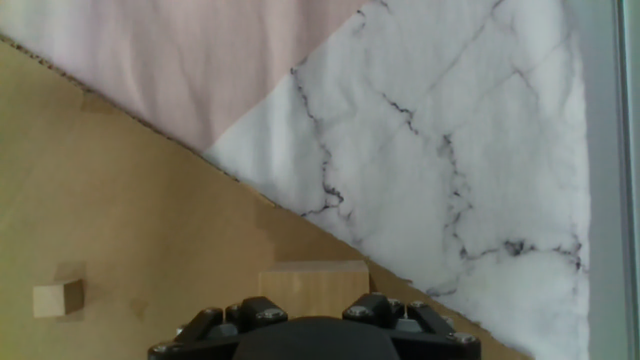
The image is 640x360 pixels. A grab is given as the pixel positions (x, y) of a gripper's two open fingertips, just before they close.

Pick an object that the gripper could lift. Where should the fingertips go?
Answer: [[31, 297], [95, 294]]

